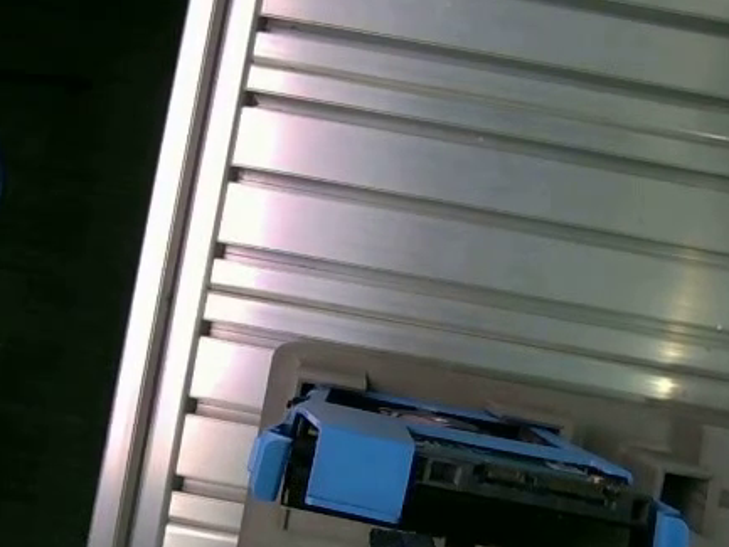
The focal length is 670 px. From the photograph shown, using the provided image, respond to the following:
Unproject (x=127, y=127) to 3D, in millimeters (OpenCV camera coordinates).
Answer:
(-418, -257, 1178)

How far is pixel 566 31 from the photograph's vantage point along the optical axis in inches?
13.68

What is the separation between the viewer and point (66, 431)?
1.142 meters

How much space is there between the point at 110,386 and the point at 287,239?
929 millimetres

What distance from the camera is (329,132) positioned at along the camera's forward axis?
0.344 m

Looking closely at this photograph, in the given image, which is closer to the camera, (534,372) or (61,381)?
(534,372)

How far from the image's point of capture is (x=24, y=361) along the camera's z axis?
3.771 feet

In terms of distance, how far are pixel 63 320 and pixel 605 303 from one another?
3.431 feet

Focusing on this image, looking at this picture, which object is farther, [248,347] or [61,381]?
[61,381]

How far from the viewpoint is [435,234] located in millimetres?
340

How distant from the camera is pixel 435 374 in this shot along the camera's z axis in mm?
329

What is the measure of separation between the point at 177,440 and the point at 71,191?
96.5cm

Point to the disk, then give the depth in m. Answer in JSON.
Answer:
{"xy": [473, 480], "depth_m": 0.180}

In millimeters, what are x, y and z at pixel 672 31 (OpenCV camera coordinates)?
(160, -126, 348)

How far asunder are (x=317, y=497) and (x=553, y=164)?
232mm

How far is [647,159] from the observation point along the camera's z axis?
1.127ft

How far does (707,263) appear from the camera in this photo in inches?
13.39

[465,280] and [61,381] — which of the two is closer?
[465,280]
